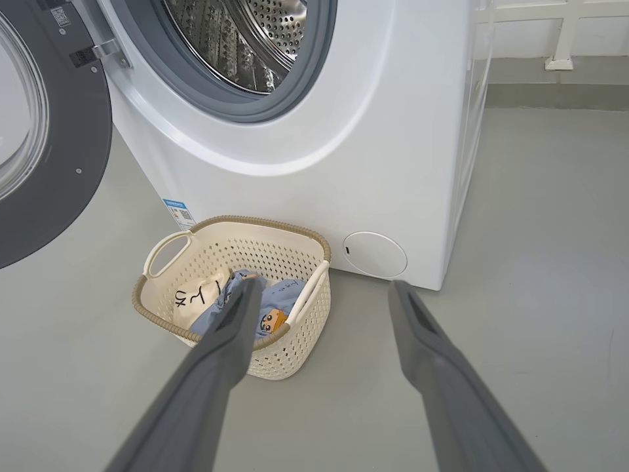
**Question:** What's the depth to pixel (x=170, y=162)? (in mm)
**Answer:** Maybe 579 mm.

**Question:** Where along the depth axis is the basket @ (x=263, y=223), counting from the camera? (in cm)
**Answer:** The depth is 55.9 cm.

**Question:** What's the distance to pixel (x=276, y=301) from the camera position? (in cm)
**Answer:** 49.5 cm from the camera.

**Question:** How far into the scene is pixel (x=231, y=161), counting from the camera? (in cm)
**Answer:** 52.3 cm, roughly.

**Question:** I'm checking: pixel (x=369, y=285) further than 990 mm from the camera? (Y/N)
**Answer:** N

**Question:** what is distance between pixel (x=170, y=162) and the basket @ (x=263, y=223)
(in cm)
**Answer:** Approximately 20.5 cm.

